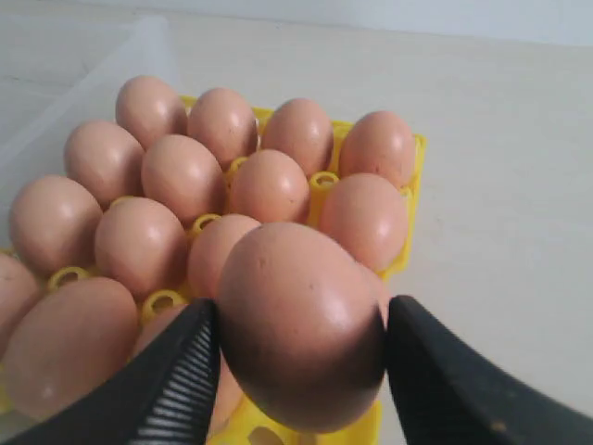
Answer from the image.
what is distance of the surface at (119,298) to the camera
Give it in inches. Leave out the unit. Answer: 7.7
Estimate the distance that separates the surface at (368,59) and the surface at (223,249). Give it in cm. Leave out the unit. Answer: 32.1
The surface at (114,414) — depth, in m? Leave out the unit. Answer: 0.069
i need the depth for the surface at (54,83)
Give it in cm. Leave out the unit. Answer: 41.4
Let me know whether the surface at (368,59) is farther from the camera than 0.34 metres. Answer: Yes.
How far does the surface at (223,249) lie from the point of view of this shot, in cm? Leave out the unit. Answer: 19.0
